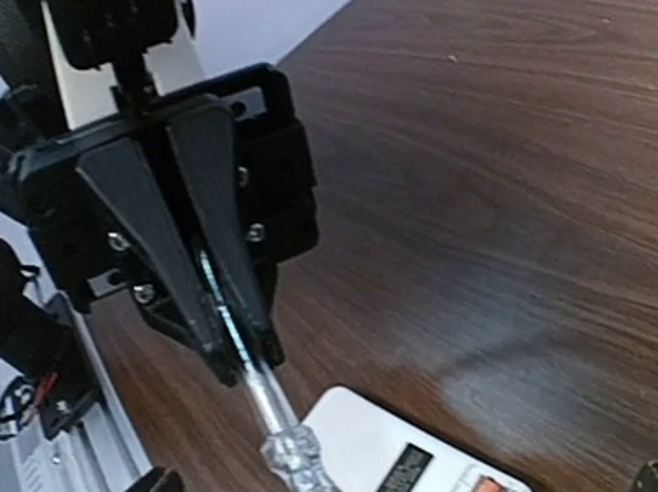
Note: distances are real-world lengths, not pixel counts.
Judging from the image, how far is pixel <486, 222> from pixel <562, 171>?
6.0 centimeters
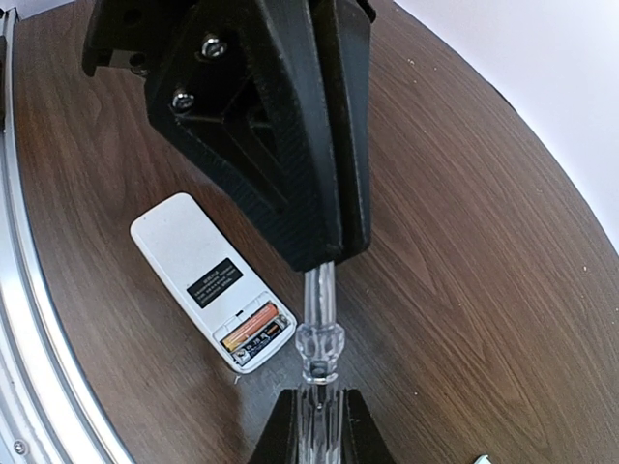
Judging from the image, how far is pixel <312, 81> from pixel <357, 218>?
3.4 centimeters
